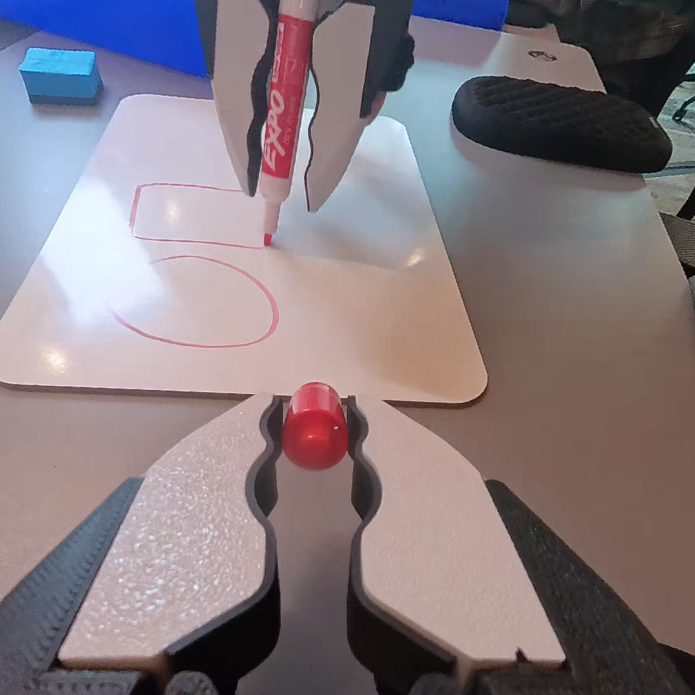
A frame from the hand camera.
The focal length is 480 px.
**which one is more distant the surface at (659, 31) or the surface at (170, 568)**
The surface at (659, 31)

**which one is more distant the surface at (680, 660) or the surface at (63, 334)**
The surface at (63, 334)

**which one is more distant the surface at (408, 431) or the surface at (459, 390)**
The surface at (459, 390)

